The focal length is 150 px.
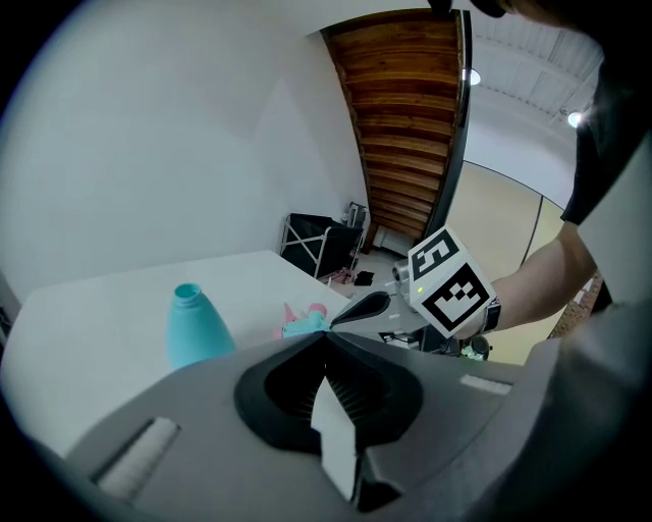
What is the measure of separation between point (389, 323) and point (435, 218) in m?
1.831

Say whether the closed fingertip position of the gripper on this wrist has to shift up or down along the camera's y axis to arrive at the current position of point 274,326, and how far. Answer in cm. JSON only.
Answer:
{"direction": "down", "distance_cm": 7.5}

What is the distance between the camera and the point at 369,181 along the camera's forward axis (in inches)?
96.04

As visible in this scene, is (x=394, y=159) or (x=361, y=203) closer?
(x=394, y=159)

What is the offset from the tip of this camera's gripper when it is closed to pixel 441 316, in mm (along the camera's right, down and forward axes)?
(99, 0, 8)

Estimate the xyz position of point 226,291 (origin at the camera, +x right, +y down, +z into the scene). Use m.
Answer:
(-0.228, 0.075, 0.314)

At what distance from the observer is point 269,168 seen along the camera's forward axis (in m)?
1.085

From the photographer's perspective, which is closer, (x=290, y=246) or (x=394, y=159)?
(x=290, y=246)

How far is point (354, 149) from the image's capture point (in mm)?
1803

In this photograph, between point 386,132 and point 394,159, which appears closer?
point 386,132

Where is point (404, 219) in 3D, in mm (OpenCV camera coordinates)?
(1531, -751, 2745)

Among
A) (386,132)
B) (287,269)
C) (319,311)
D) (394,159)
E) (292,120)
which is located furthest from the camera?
(394,159)

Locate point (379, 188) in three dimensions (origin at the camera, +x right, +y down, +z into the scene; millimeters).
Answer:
(948, -1247, 2507)

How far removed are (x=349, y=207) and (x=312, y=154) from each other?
1.138m

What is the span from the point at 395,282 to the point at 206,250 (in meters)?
1.232

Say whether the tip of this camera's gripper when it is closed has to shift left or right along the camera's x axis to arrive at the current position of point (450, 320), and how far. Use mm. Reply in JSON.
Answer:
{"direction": "right", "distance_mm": 110}

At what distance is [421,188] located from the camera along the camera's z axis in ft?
6.460

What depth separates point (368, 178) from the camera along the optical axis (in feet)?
7.807

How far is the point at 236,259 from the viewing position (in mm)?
464

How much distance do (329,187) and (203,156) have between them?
1.356 metres

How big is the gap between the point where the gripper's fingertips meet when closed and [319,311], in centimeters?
12.2

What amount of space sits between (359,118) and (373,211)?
6.094ft

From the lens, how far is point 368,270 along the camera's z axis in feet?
8.982

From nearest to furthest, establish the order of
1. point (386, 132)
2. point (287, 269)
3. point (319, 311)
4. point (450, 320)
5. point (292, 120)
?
point (450, 320) < point (319, 311) < point (287, 269) < point (292, 120) < point (386, 132)

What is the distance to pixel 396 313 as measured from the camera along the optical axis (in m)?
0.164

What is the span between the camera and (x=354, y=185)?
2.175 meters

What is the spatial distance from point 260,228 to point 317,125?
3.711 feet
